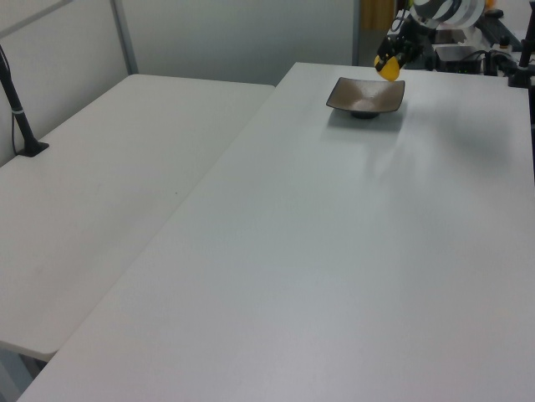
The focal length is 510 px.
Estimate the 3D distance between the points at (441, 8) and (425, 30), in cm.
17.8
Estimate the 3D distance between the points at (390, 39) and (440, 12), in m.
0.21
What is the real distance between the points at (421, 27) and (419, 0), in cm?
18.3
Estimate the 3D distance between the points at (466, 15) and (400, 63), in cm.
28.7
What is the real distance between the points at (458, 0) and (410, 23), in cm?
18.5
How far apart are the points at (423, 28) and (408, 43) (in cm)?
6.0
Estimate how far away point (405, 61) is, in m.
1.47
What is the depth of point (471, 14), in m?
1.21
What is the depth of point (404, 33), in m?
1.38
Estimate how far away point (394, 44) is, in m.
1.42
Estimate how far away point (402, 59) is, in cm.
147.6
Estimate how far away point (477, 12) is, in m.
1.21
